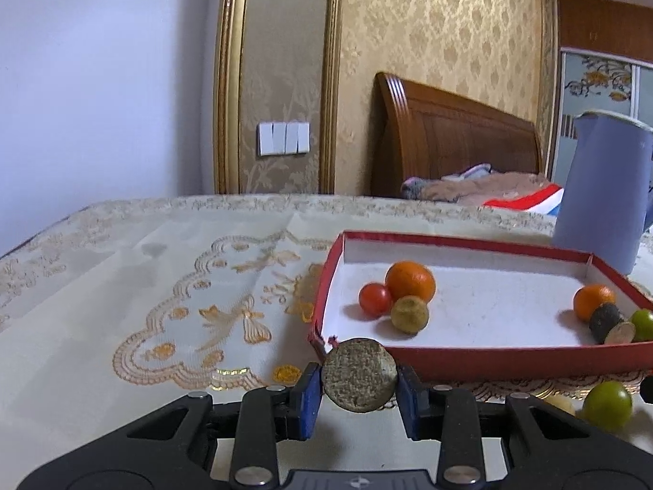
hey which is further back, the red tray or the blue kettle Answer: blue kettle
I'd like to know the width of the cherry tomato at column 376, row 301. Give it in inches. Answer: 1.0
So how far away from us is the dark cylindrical stub at column 611, row 329 in this picture in inches? Answer: 9.4
What's the camera's distance to the cherry tomato at column 376, row 301 in inches? Answer: 11.1
